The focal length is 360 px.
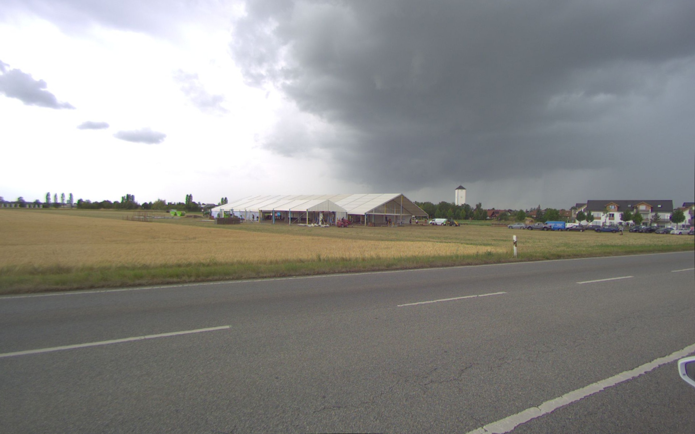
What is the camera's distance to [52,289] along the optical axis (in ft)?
23.6

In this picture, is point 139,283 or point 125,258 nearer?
point 139,283

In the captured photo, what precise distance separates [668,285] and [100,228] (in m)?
37.5

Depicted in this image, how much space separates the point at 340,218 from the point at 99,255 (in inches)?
2620

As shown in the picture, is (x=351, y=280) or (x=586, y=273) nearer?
(x=351, y=280)

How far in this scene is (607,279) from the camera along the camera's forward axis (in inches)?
377

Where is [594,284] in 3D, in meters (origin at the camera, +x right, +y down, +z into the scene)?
(5.97, 1.53, 8.70)

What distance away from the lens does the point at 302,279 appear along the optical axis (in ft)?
29.1

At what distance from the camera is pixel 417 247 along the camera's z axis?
19771 millimetres

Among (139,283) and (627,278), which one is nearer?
(139,283)

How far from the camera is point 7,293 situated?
6775 millimetres

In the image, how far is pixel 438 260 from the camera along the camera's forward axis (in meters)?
12.9

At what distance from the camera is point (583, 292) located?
7.65 meters

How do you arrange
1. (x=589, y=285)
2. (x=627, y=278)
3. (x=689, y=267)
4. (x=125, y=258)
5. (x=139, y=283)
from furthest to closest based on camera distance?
1. (x=689, y=267)
2. (x=125, y=258)
3. (x=627, y=278)
4. (x=589, y=285)
5. (x=139, y=283)

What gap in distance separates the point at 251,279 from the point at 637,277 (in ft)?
34.3

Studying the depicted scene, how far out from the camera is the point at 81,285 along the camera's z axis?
7.49 metres

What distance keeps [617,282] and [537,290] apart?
2.99 m

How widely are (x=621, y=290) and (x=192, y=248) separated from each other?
48.5 feet

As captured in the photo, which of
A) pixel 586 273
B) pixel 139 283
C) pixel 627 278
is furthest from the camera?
pixel 586 273

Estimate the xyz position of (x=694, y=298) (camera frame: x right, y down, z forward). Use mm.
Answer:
(6958, 1534, 7203)

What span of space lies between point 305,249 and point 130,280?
28.2 ft

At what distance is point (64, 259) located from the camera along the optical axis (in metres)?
10.6

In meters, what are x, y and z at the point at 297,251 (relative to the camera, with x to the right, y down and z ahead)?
(-2.29, 1.30, 15.38)
